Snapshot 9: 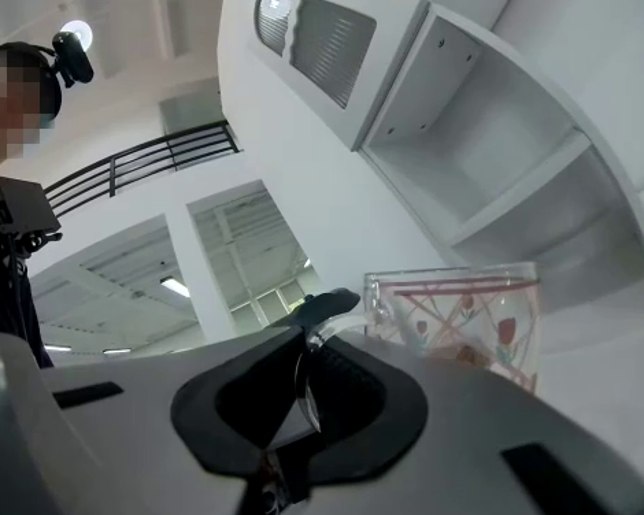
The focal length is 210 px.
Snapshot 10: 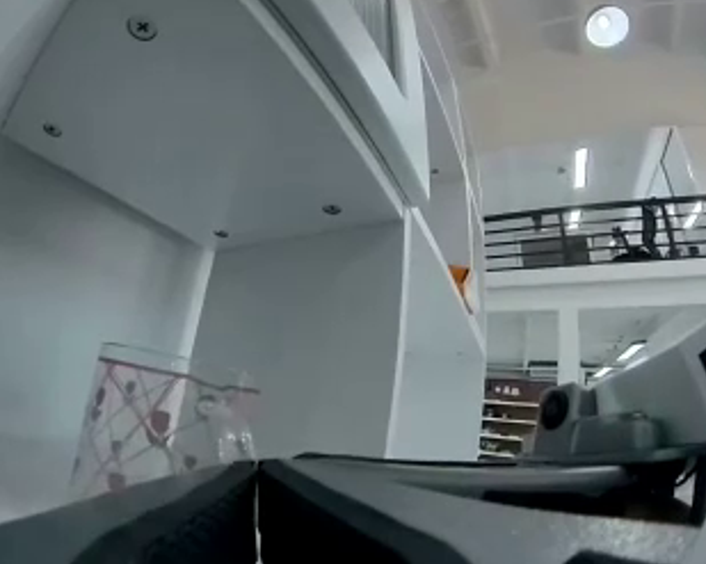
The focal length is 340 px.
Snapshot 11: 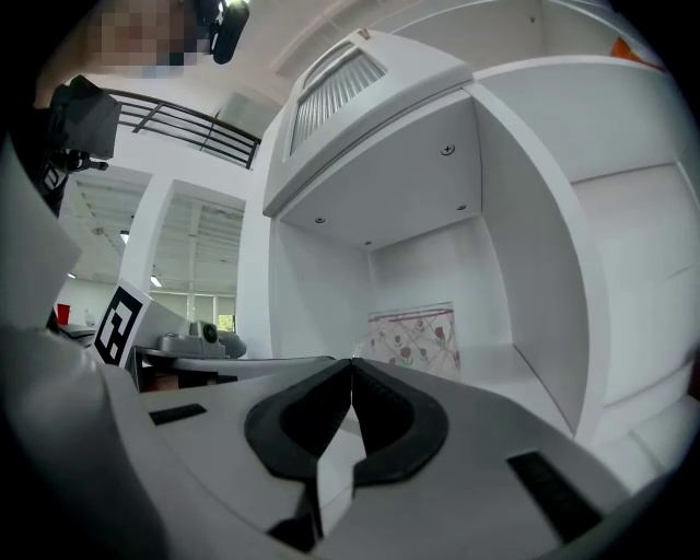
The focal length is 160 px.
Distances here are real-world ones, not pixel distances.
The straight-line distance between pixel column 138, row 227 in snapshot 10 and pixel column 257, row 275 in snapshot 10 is 0.13 metres.
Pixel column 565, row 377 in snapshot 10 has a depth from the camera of 3.78 metres.
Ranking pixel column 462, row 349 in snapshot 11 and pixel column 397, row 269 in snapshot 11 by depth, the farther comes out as pixel column 397, row 269 in snapshot 11.
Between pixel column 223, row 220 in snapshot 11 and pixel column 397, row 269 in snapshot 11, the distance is 2.45 metres.
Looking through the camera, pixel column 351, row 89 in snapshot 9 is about 0.31 metres away.
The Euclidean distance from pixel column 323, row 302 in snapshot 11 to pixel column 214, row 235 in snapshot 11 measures 2.85 metres.
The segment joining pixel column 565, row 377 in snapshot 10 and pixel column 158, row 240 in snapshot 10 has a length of 4.48 metres.
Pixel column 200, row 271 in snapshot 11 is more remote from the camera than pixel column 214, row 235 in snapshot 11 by 1.00 metres.
